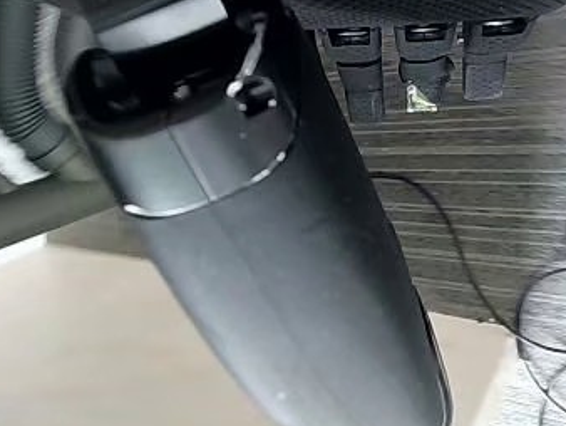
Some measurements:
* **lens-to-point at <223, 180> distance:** 8 centimeters
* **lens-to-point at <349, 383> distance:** 11 centimeters
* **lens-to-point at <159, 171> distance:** 8 centimeters
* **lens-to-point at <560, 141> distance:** 59 centimeters
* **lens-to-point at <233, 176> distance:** 8 centimeters
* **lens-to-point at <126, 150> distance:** 7 centimeters
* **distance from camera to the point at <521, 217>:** 66 centimeters
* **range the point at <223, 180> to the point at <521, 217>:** 67 centimeters
